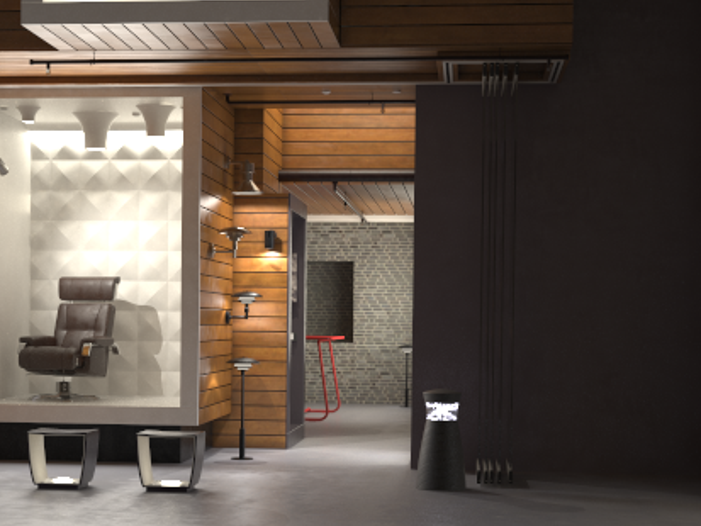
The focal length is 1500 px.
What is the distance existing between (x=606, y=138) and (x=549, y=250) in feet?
3.17

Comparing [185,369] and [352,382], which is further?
[352,382]

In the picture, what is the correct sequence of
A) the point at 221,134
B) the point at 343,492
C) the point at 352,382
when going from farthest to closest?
the point at 352,382 > the point at 221,134 > the point at 343,492

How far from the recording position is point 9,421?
39.2ft

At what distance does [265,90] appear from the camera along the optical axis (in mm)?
12548

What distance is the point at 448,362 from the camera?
466 inches

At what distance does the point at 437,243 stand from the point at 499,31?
6.63ft

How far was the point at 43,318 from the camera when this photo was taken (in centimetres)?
1365

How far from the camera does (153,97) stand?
11969 mm

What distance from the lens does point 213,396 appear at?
12538 mm

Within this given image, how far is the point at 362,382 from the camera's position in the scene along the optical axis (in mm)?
21306

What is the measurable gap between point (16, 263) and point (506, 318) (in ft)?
14.6

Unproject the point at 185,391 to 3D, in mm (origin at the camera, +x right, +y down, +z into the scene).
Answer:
(-1305, 1016, 11838)

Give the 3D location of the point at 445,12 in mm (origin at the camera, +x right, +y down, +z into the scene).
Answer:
(650, -1716, 10529)

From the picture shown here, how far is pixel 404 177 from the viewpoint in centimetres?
1458

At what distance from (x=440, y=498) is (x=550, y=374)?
222cm

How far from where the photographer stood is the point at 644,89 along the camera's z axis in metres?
11.8

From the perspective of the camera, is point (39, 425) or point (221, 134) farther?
point (221, 134)

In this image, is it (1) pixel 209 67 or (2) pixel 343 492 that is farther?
(1) pixel 209 67

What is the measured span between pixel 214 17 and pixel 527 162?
10.5ft

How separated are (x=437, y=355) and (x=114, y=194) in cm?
362

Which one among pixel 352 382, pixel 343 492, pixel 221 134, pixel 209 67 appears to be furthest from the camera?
pixel 352 382

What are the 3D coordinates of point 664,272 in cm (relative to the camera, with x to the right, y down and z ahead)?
(242, 8, 1174)
